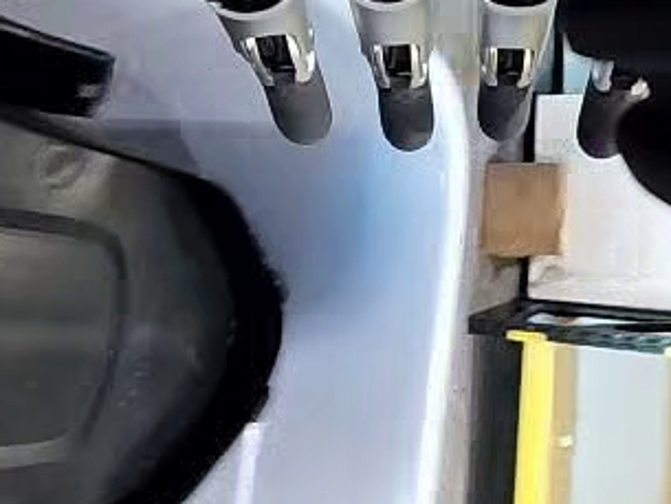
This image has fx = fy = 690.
Operator: Which is more close to camera, the spot at pixel 280,436 or the spot at pixel 513,128?
Robot: The spot at pixel 513,128
Operator: Which is more close to camera, the spot at pixel 619,27 or the spot at pixel 322,472?
Robot: The spot at pixel 619,27
Operator: Range to the spot at pixel 278,434?
Robot: 25.7 cm
Operator: What distance is there between the spot at pixel 280,436 and the spot at pixel 619,27?
Robot: 22.1 cm
Operator: Find the distance between the spot at pixel 513,128 and the spot at pixel 278,434.
Robot: 15.0 cm
